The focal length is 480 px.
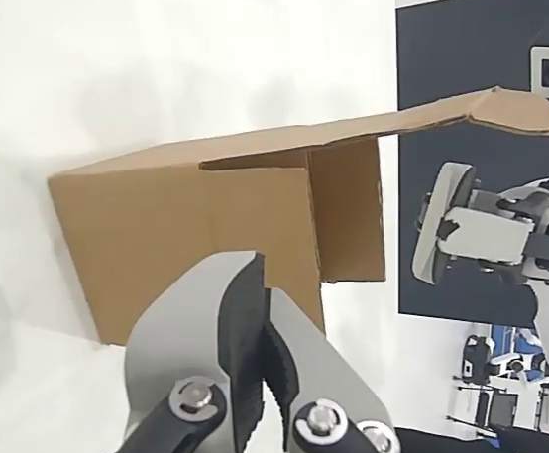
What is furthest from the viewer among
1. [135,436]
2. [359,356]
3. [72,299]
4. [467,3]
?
[467,3]

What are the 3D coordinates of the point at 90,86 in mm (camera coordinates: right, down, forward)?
(-83, -63, 220)

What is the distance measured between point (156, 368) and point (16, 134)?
0.137 m

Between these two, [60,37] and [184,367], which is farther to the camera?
[60,37]

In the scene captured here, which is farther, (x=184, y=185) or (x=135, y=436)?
(x=184, y=185)

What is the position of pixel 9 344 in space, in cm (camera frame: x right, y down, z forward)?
(-10.6, 4.6, 17.9)

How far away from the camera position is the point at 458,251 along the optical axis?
8.69 inches

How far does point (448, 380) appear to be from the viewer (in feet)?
17.231

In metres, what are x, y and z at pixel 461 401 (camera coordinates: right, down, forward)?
(2.243, 2.080, 5.471)

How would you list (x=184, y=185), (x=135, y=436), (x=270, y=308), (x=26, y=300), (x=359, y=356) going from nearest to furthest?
(x=135, y=436) < (x=270, y=308) < (x=184, y=185) < (x=26, y=300) < (x=359, y=356)

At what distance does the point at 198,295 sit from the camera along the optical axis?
10.4 cm

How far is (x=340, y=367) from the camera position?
10.2 cm

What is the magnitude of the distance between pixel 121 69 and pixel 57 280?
10.5cm

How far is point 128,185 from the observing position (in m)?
0.178

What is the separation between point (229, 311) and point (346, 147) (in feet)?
0.420

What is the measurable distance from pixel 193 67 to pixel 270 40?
0.093 metres

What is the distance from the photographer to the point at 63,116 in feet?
0.680

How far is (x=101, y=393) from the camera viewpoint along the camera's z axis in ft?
0.717

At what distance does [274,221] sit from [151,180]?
49 mm

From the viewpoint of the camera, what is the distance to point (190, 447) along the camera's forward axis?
0.076 metres

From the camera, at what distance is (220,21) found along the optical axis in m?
0.303

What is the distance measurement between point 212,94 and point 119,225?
5.38 inches

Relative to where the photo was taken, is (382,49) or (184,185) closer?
(184,185)
